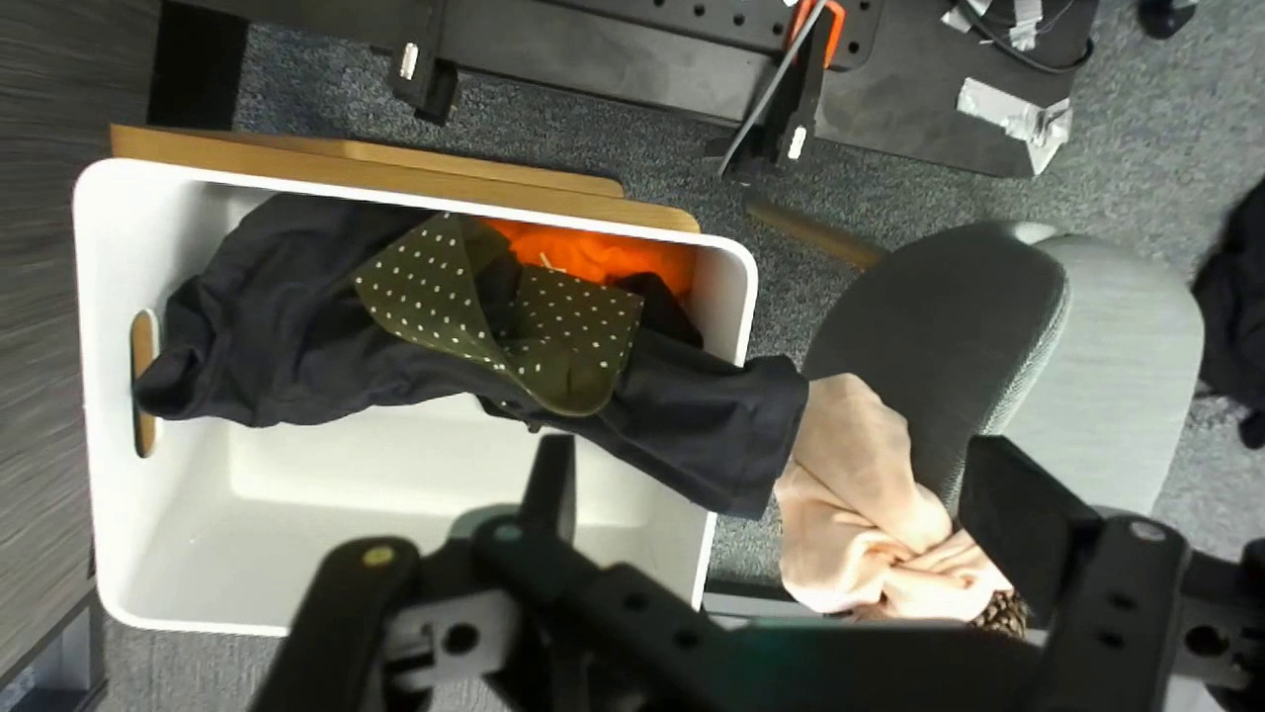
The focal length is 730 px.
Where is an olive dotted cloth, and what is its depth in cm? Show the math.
Position in the image: (426, 283)
Edge pixels: (380, 252), (625, 371)
Apparent span = sqrt((625 - 380)**2 + (371 - 252)**2) = 272 px
Actual span ~ 17.2 cm
Distance = focal length * actual span / apparent span = 730 * 17.2 / 272 = 46.2 cm
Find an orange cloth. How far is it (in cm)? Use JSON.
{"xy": [607, 251], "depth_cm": 52.5}
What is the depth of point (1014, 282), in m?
0.587
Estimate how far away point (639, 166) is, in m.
1.172
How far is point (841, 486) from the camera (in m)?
0.547
